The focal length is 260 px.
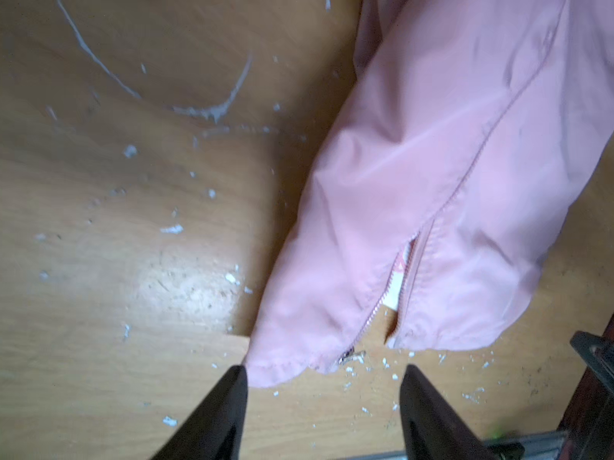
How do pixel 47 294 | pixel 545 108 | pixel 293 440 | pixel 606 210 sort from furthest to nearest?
pixel 606 210, pixel 293 440, pixel 545 108, pixel 47 294

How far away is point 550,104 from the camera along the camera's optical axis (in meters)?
0.195

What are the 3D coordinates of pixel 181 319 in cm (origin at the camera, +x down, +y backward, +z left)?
(5.8, -18.2, 8.5)

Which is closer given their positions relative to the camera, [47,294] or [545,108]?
[47,294]

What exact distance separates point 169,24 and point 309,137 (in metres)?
0.095

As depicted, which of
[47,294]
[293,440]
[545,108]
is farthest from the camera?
[293,440]

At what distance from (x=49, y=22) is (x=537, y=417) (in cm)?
77.4

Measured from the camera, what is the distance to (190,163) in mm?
163

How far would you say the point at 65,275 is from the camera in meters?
0.154

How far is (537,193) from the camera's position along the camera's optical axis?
23.4cm

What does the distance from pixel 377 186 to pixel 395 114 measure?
47 mm

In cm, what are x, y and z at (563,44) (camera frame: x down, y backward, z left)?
(-13.3, -18.9, -19.6)

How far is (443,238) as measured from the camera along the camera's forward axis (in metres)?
0.215

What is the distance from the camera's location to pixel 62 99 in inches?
5.41

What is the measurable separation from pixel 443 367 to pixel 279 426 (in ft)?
0.679

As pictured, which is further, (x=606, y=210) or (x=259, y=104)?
(x=606, y=210)

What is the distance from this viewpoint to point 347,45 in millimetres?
180

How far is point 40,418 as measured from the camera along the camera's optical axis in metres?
0.165

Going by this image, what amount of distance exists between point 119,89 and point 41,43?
0.103 ft

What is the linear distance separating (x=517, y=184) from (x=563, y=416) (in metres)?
0.656

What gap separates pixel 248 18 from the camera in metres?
0.157

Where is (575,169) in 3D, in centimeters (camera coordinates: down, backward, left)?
(-5.4, -23.3, -25.7)

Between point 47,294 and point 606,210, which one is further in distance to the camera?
point 606,210
